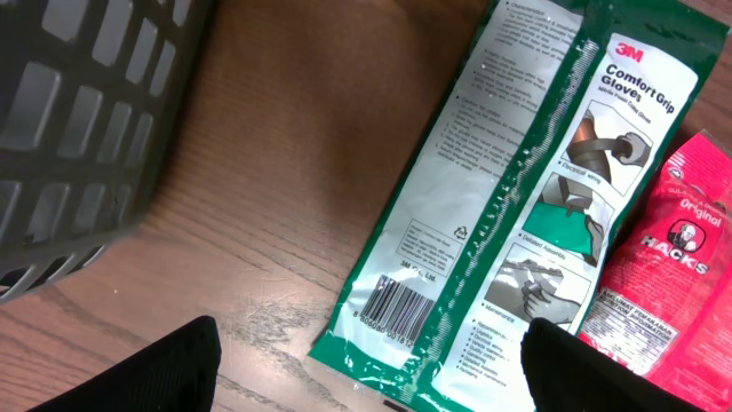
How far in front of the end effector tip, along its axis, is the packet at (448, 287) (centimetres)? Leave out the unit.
10.6
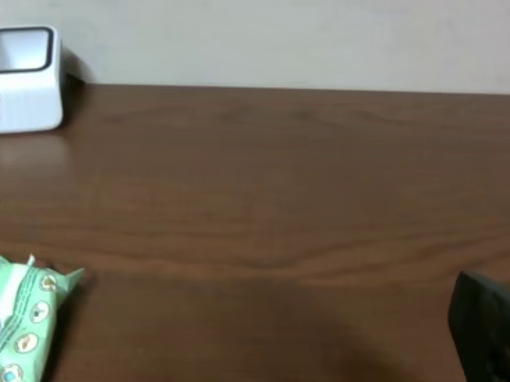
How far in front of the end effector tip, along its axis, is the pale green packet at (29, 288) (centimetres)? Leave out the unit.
13.4
